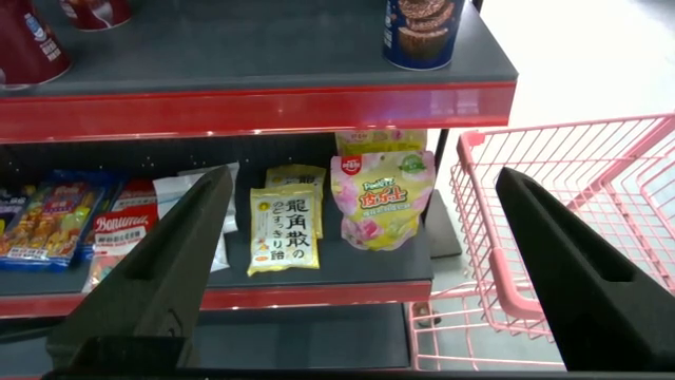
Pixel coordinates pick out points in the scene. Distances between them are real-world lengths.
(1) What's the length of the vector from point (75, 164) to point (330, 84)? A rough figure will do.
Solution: 769 millimetres.
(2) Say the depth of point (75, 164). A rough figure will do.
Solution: 786 millimetres.
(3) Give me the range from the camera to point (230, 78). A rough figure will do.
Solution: 307 millimetres.
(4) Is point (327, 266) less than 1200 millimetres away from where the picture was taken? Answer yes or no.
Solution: Yes.
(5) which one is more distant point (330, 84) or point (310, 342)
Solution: Point (310, 342).
